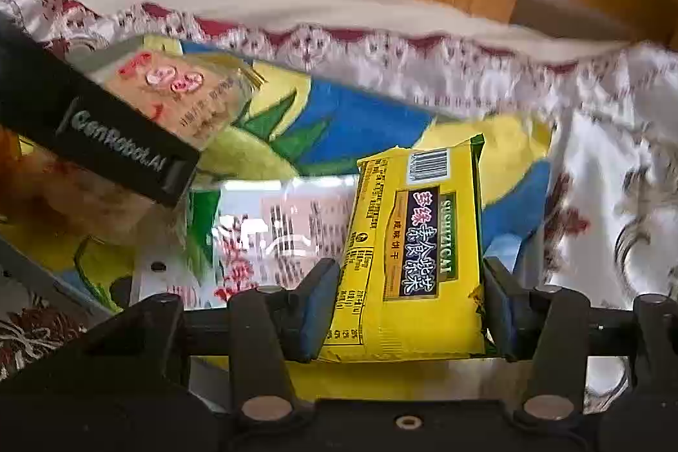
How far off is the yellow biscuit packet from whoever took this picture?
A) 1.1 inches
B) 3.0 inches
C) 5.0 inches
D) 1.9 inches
C) 5.0 inches
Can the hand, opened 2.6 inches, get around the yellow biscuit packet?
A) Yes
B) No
A) Yes
